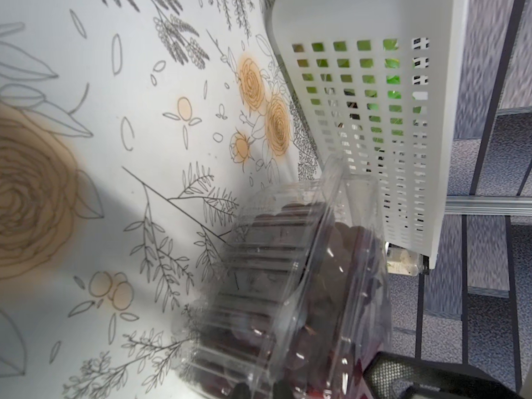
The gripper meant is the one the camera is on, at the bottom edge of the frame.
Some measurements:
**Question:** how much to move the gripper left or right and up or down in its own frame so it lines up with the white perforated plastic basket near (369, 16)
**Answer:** right: 2.2 inches and up: 4.1 inches

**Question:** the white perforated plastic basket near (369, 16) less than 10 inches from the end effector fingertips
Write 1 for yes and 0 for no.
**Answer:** 1

